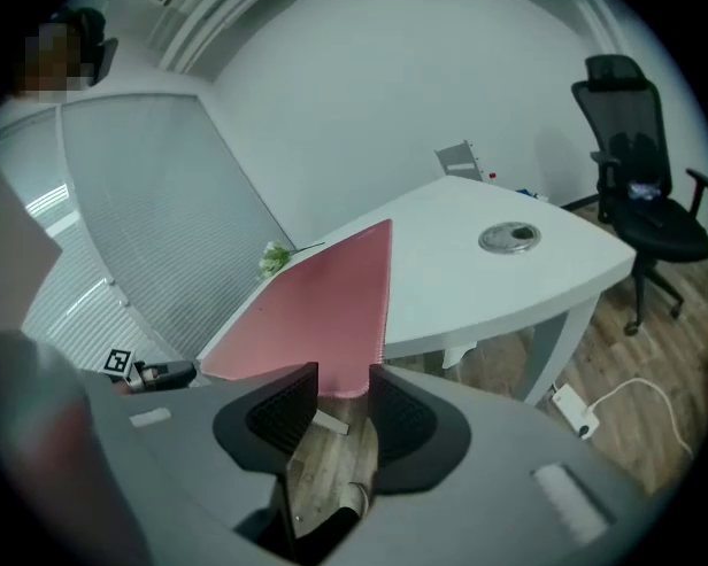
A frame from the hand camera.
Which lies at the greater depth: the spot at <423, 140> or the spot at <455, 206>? The spot at <423, 140>
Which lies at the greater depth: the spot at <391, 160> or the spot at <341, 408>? The spot at <391, 160>
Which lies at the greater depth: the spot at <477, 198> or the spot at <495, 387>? The spot at <495, 387>
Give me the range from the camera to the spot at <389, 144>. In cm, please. 88.8 cm
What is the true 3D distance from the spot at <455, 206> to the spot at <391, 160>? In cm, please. 95.2 cm
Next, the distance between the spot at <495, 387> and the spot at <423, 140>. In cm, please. 130.7 cm
